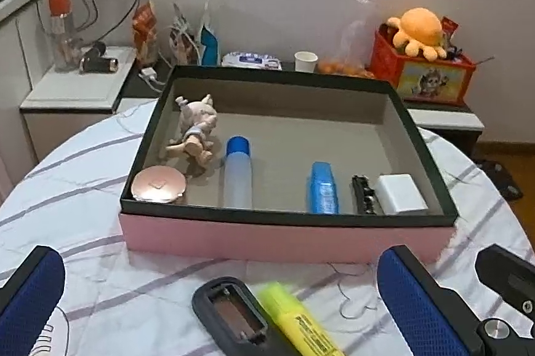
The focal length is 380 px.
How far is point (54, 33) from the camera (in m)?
1.07
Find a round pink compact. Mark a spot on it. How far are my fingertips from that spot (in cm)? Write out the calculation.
Where the fingertips would meet: at (216, 238), depth ~ 13.1 cm
Round pink compact: at (159, 182), depth ~ 30.0 cm
Forward = object depth - fingertip depth = 30.0 - 13.1 = 16.9 cm
Right of the fingertips ~ -4.6 cm
Down from the fingertips ~ 0.0 cm
Straight-line distance = sqrt(forward**2 + right**2 + down**2) = sqrt(16.9**2 + (-4.6)**2 + 0.0**2) = 17.5 cm
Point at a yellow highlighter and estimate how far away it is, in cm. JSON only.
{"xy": [282, 308], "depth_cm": 25.4}
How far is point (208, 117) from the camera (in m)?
0.38
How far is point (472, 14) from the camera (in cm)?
114.0
